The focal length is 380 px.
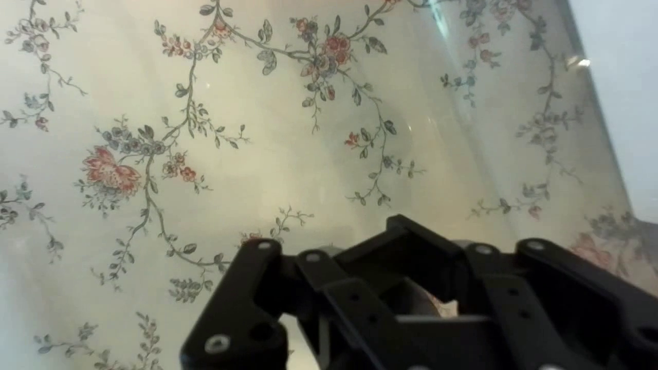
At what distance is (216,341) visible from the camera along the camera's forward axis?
8.6 centimetres

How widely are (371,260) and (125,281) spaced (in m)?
0.210

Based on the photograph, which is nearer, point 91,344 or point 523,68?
point 523,68

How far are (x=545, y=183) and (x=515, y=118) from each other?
0.048 meters

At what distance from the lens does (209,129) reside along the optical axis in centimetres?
25.2

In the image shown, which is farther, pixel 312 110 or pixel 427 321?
pixel 312 110

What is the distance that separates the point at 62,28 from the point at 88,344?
21.4cm

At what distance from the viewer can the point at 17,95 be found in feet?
0.811

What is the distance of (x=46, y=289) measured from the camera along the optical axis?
0.856 ft

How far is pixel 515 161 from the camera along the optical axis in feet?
0.821

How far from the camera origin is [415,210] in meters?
0.257

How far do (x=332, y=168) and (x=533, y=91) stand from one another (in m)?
0.138

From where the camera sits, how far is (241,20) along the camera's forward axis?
244 millimetres

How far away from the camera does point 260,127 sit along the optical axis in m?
0.252

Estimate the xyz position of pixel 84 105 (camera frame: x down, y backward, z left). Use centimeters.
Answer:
(-5.5, -24.8, 16.3)

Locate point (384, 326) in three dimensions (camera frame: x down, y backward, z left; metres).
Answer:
(0.032, -0.086, -0.012)

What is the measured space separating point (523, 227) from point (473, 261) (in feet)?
0.538

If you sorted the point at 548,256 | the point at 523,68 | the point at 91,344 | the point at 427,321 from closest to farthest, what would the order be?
the point at 427,321
the point at 548,256
the point at 523,68
the point at 91,344

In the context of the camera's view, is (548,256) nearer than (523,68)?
Yes

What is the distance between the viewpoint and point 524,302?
0.091m

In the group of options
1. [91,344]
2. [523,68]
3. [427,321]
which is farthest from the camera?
[91,344]

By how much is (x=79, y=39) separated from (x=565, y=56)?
31.2 centimetres

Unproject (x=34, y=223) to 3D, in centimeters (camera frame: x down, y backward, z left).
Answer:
(2.4, -25.6, 20.2)
